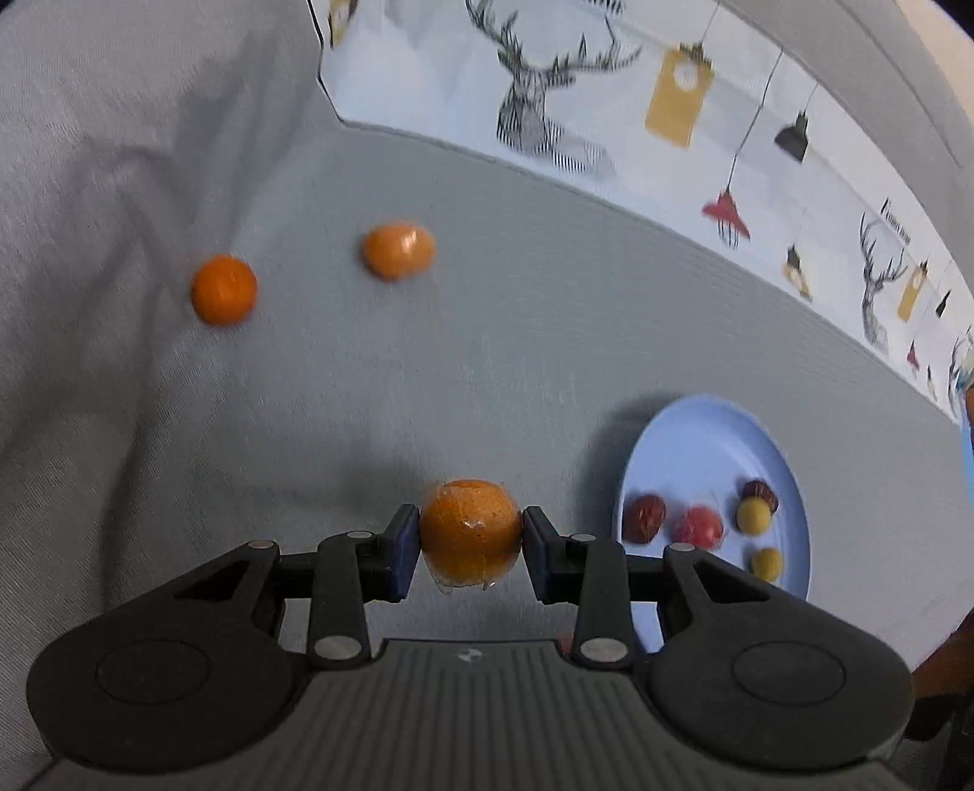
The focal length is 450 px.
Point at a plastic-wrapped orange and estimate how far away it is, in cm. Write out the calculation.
Pixel: (472, 520)
Edge pixels: (470, 479), (470, 585)
Apparent span = 585 - 479 = 106 px
Physical span ≈ 3.4 cm
Distance from the camera = focal length * physical span / apparent span = 450 * 3.4 / 106 = 14.4 cm
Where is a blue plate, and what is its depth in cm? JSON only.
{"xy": [701, 449], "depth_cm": 28.8}
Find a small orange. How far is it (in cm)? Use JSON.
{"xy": [224, 284], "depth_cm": 20.0}
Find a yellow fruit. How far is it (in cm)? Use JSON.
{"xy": [752, 512], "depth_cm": 26.8}
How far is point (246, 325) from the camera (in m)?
0.223
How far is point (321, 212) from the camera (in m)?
0.264
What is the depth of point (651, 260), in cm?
35.8
